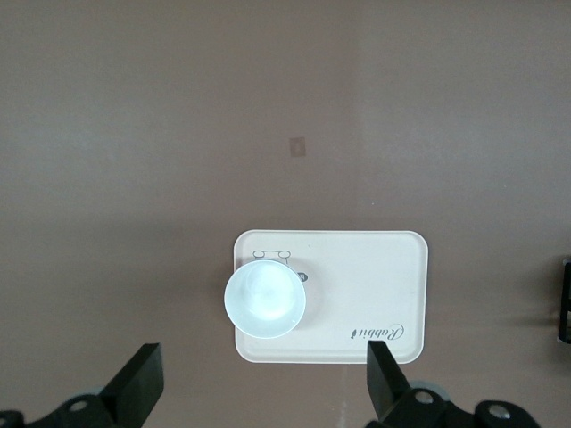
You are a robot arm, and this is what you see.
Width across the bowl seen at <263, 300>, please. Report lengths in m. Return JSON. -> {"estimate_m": 0.119}
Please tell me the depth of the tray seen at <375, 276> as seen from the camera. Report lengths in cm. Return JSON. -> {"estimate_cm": 55.5}
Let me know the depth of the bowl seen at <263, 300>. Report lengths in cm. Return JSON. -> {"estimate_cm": 54.5}
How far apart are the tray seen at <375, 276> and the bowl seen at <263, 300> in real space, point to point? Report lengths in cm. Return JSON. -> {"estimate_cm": 18.2}
